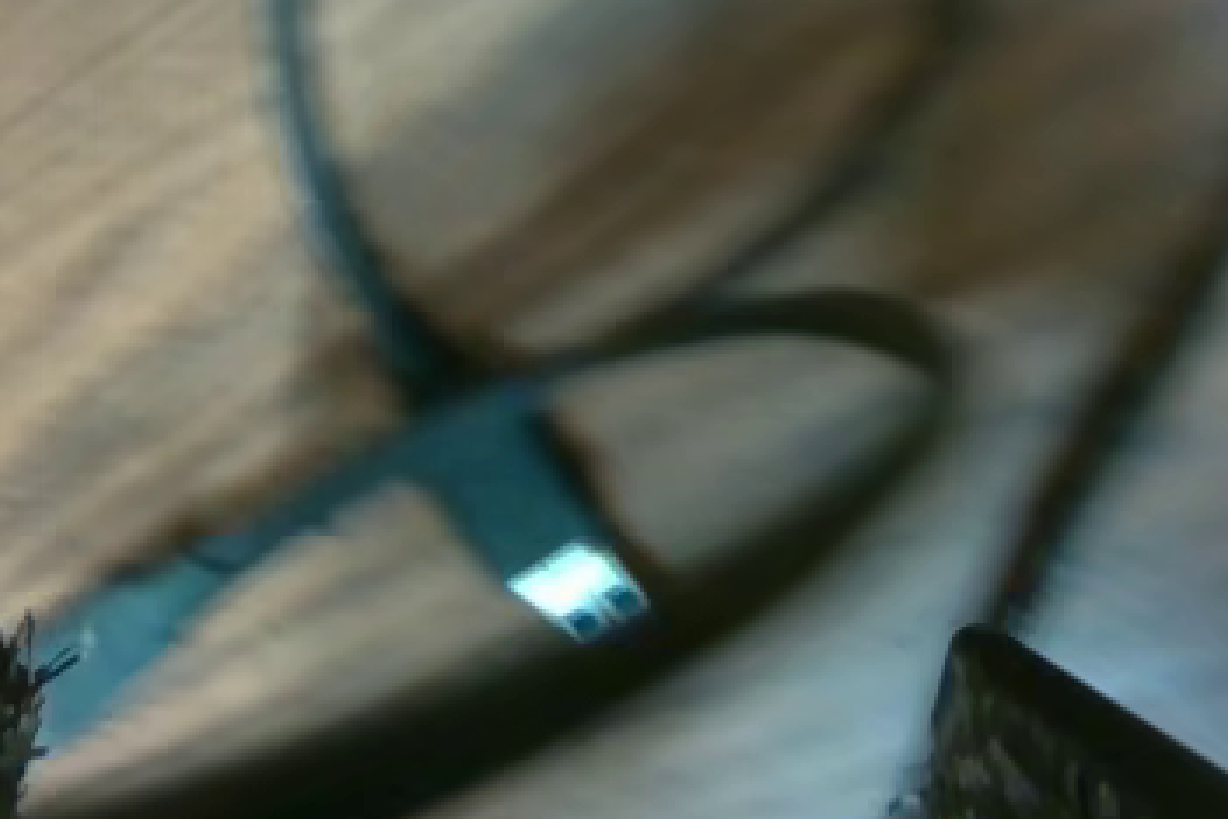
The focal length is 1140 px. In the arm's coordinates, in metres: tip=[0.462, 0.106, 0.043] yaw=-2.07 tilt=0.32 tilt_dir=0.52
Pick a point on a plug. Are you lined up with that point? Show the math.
Plug: at (558, 568)
Where the gripper would land: (603, 450)
Error right in the picture ≈ -0.005 m
Error up in the picture ≈ -0.015 m
Picture right, in the arm's axes = (cos(yaw), sin(yaw)) = (cos(-2.07), sin(-2.07)) = (-0.479, -0.878)
Picture up, in the arm's axes = (-sin(yaw), cos(yaw)) = (0.878, -0.479)
Move = error right × picture right + error up × picture up = -0.005 × (-0.479, -0.878) + (-0.015) × (0.878, -0.479) = (-0.011, 0.012) m
Goal = tip + move = (0.462, 0.106) + (-0.011, 0.012) = (0.451, 0.118) m
Distance to move = √((-0.011)² + 0.012²) = 0.016 m
Lined up (within 0.02 m)? 0.016 < 0.02, so yes
